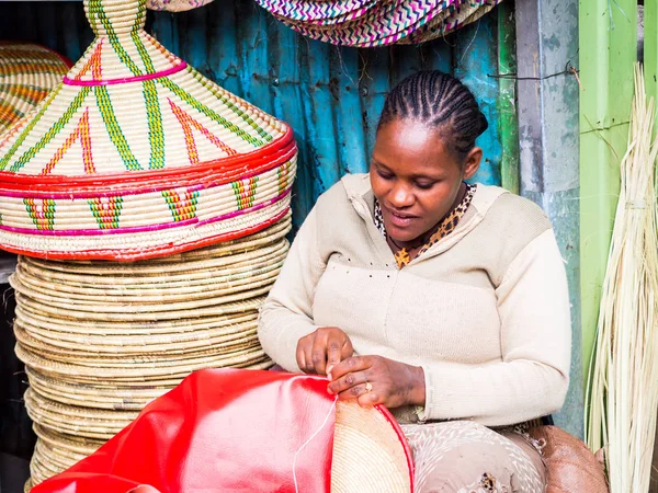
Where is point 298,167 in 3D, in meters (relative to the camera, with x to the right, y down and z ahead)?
(-0.11, -0.28, 3.17)

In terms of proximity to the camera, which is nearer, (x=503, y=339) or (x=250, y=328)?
(x=503, y=339)

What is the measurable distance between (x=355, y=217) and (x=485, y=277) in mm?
387

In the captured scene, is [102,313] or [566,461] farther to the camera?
[102,313]

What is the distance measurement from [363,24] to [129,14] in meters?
0.69

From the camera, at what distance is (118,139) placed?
2463mm

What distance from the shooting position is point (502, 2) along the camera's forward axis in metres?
2.41

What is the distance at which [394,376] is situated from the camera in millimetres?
1957

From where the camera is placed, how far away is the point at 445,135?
206 cm

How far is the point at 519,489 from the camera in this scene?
186 centimetres

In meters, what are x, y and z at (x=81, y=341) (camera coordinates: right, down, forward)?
(-0.70, 0.27, 2.57)

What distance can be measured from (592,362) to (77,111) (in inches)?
66.2

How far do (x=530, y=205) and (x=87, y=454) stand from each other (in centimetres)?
150

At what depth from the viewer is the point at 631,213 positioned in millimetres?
2629

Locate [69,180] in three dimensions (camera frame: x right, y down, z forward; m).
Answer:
(-0.68, -0.17, 2.38)

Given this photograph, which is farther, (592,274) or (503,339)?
(592,274)

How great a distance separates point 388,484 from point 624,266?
112cm

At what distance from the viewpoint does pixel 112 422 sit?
2.61m

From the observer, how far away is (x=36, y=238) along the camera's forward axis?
8.13 ft

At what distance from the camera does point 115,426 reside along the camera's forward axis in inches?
103

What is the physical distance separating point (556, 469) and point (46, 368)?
1.47 meters
